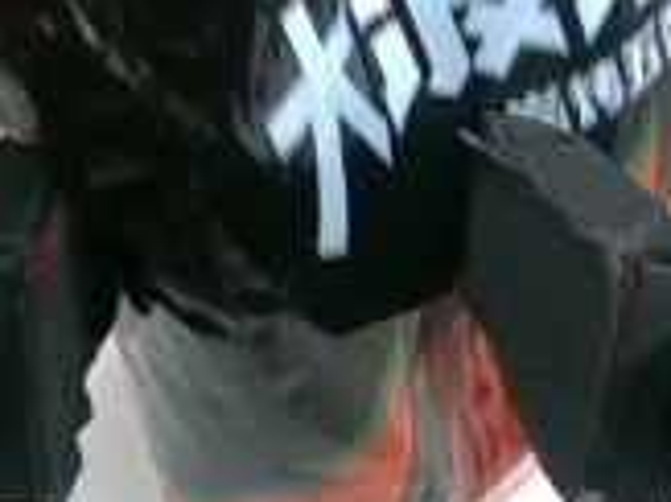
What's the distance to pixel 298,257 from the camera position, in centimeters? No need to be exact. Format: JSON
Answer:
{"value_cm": 9}
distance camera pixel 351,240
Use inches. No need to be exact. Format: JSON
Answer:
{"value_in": 4}
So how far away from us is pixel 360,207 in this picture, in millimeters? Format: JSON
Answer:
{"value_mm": 93}
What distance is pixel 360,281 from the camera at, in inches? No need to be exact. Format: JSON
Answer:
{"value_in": 4}
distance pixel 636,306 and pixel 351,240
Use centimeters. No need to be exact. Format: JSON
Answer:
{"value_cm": 3}
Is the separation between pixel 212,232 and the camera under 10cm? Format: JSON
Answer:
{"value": true}
